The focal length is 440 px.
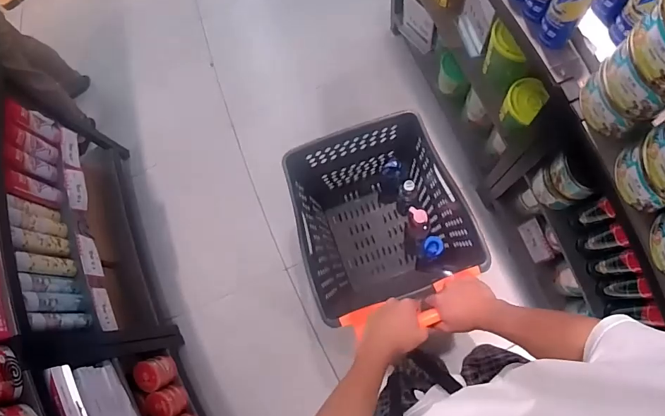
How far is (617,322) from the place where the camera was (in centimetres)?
36.3

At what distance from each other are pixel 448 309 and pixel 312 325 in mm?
914

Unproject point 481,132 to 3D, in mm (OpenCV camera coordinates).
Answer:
(467, -237, 1311)

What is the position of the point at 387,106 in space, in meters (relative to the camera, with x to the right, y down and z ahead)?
(0.256, -0.480, 2.031)

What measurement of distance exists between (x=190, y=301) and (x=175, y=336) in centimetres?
14.7

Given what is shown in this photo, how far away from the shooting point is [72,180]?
4.109 feet

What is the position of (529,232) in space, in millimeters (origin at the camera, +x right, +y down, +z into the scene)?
(609, 85, 1265)

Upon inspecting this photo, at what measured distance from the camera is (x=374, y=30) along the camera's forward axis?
77.42 inches

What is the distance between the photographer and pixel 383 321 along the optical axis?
631mm

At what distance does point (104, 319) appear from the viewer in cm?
116.2

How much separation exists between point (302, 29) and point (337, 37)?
17.9cm

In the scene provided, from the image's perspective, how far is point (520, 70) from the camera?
3.037ft

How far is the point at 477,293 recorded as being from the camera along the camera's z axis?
2.183 feet

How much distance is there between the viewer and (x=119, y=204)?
1512 millimetres

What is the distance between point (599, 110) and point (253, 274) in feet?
4.133

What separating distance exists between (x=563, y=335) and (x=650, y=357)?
173mm

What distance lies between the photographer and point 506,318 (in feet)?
1.854

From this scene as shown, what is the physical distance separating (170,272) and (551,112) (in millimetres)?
1422
